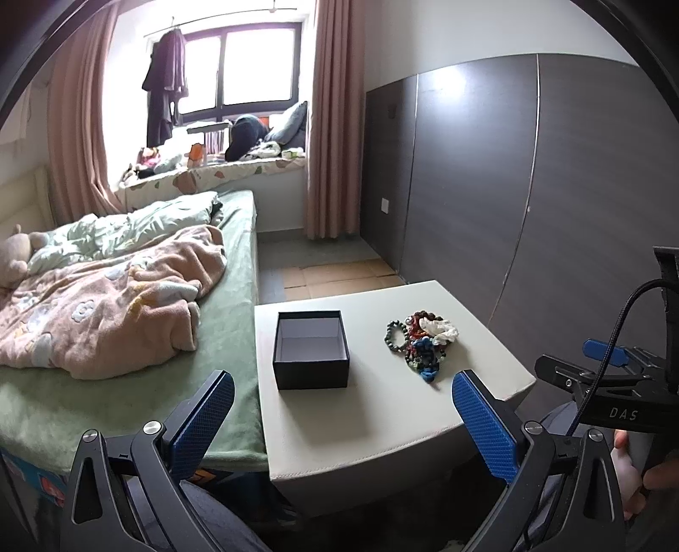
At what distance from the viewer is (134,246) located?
715 mm

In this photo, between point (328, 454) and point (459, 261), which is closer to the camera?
point (328, 454)

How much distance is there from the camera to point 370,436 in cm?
29.4

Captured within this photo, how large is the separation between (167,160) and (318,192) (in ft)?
4.838

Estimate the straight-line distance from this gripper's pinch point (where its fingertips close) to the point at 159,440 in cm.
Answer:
9.3

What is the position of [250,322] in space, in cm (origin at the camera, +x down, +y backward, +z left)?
(5.2, -48.6, 17.7)

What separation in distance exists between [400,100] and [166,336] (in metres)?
1.534

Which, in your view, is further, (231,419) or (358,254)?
(358,254)

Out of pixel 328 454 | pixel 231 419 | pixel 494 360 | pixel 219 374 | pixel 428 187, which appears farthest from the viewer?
pixel 428 187

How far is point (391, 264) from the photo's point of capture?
1.634m

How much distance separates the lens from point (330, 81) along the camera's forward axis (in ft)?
4.227

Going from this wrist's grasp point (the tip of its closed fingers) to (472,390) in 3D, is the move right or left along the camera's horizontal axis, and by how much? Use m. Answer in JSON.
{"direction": "right", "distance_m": 0.052}

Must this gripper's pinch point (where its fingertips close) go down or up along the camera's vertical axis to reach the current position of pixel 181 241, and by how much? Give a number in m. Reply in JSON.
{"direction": "up", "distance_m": 0.177}

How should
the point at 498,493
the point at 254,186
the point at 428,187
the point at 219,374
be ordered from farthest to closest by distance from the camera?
the point at 254,186 > the point at 428,187 > the point at 498,493 > the point at 219,374

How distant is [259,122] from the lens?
1.822m

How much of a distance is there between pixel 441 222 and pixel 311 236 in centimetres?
103.7

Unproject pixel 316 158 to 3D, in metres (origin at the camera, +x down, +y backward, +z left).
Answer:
(-0.906, -1.563, 0.167)

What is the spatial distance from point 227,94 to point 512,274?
286.2 centimetres

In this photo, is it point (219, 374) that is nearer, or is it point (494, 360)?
point (219, 374)

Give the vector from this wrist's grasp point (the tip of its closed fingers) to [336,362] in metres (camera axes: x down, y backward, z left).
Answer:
(0.053, -0.203, 0.007)

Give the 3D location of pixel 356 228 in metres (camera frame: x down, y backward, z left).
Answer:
(-0.521, -1.989, -0.118)

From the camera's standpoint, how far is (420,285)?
607mm

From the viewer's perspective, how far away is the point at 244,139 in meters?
1.716

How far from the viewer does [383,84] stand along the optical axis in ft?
4.134

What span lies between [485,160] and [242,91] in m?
2.496

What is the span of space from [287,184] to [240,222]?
2.911 ft

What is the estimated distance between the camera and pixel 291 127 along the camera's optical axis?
1.715 metres
